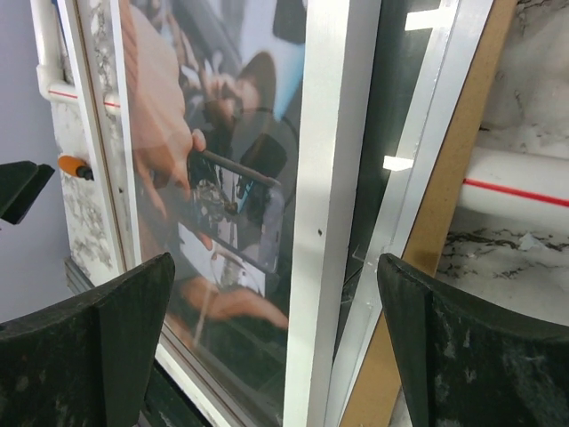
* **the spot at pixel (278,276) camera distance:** 0.230 m
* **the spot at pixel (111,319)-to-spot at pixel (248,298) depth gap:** 0.167 m
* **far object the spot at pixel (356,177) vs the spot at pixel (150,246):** The spot at pixel (150,246)
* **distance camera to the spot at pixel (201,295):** 0.322 m
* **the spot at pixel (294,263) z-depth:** 0.181 m
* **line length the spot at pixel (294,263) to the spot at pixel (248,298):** 0.098 m
